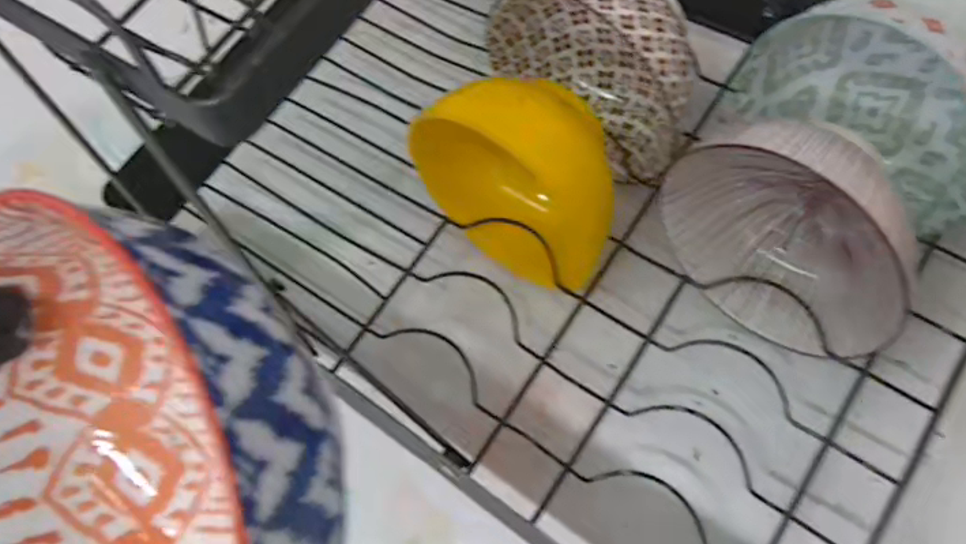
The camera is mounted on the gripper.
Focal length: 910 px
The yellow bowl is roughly 9.4 cm across.
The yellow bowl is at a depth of 39.5 cm.
